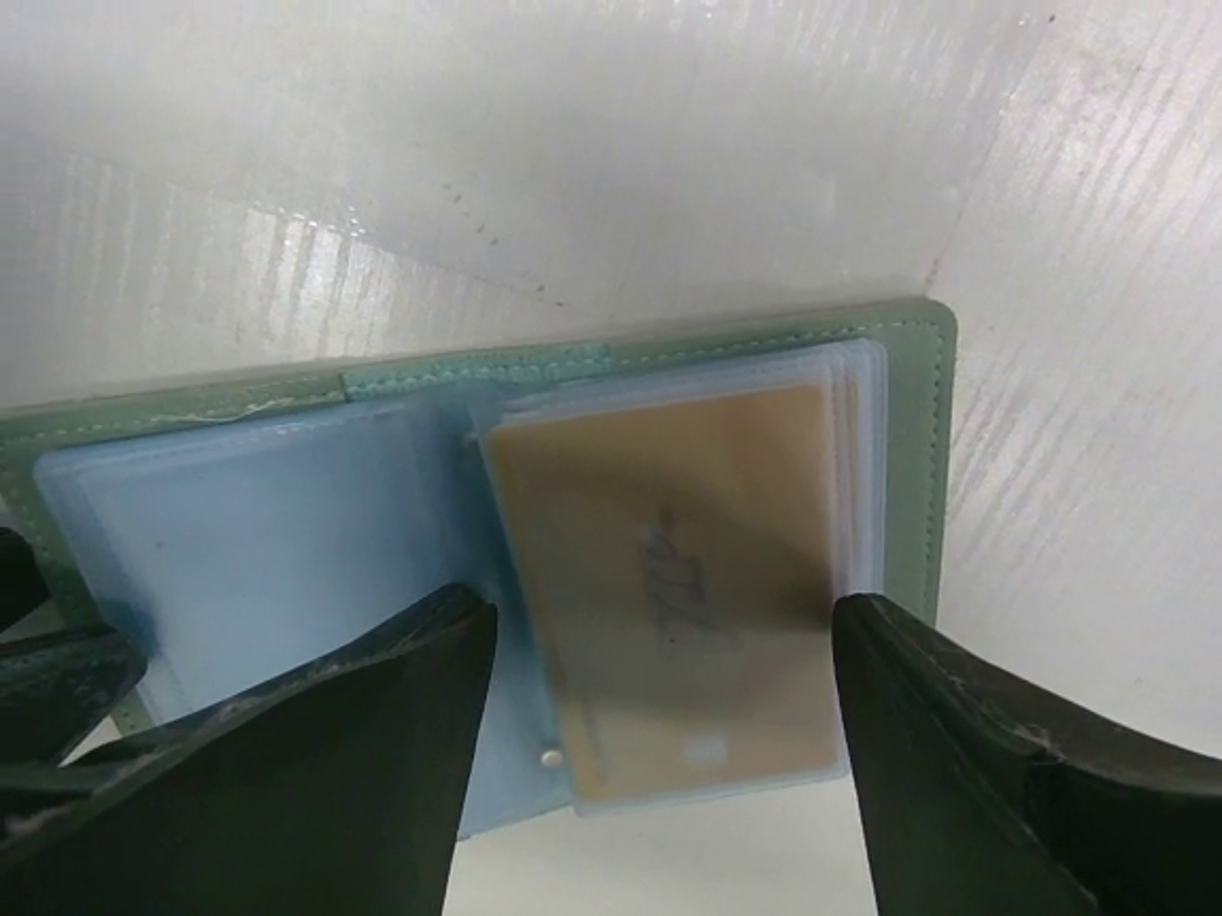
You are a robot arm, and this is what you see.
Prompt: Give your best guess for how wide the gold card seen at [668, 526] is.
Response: 2.2 in.

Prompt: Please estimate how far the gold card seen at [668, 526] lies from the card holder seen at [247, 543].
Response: 2.9 in.

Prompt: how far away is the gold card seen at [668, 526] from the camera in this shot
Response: 5.7 in.

